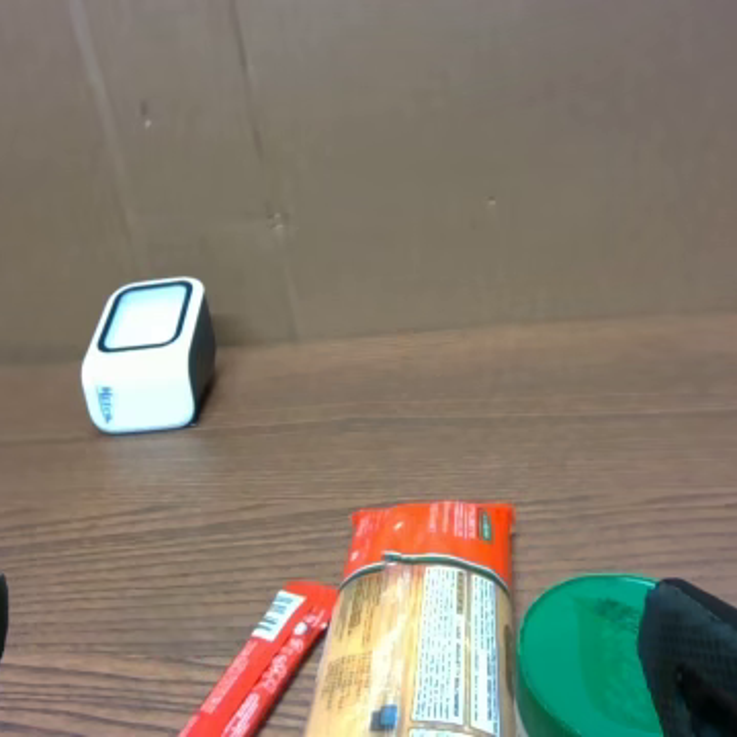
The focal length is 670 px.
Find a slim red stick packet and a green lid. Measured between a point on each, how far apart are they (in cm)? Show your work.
Slim red stick packet: at (238, 705), depth ≈ 28.0 cm
Green lid: at (584, 695), depth ≈ 18.1 cm
Offset in the image plane ≈ 12.1 cm
Depth offset = 28.0 - 18.1 = 9.9 cm
Distance = √(offset in the image plane² + depth offset²) = √(12.1² + 9.9²) = 15.6 cm
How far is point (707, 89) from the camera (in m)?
0.50
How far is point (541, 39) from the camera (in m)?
0.50
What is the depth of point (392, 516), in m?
0.34
